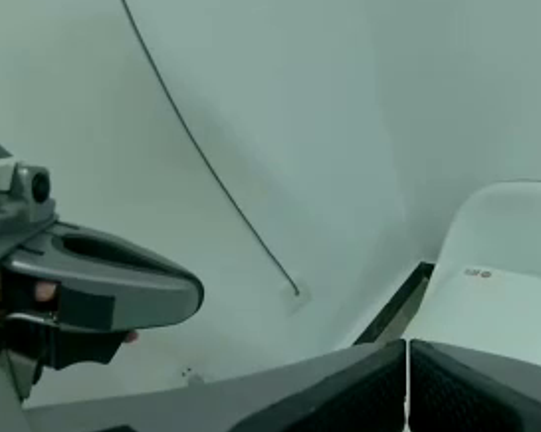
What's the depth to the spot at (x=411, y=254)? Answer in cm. 116.4 centimeters
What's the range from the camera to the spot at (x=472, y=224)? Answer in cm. 56.1 centimeters
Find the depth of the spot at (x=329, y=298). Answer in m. 0.926 meters
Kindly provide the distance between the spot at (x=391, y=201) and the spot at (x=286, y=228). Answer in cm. 46.8 centimeters
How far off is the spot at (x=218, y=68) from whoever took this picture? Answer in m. 0.659 meters
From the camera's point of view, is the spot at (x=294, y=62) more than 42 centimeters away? Yes
